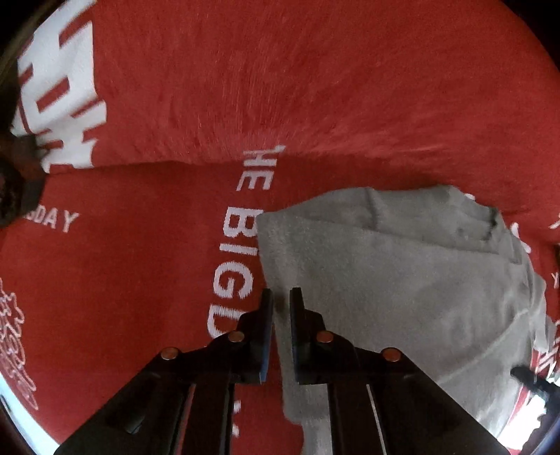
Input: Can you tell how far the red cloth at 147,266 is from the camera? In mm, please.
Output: 158 millimeters
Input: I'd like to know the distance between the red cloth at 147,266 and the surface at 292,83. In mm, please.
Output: 176 millimeters
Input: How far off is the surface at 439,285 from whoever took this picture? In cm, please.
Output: 14.7 centimeters
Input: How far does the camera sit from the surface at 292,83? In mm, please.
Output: 103 millimeters
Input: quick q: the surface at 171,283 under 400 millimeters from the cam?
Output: Yes
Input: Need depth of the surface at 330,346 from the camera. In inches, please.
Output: 2.8 inches
